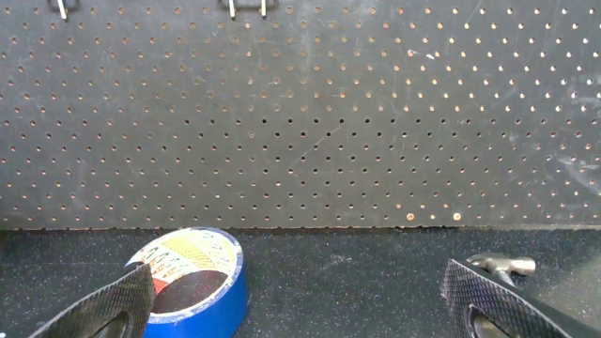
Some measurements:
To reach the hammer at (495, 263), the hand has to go right.
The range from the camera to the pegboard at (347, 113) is 11.9 inches.
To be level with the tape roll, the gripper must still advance 4.9 inches.
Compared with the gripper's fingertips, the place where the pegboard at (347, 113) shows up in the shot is higher.
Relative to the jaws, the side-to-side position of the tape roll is 3.7 inches to the left.
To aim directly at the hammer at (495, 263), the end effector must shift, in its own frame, down.
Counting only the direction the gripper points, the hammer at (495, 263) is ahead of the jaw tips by 5.2 inches.
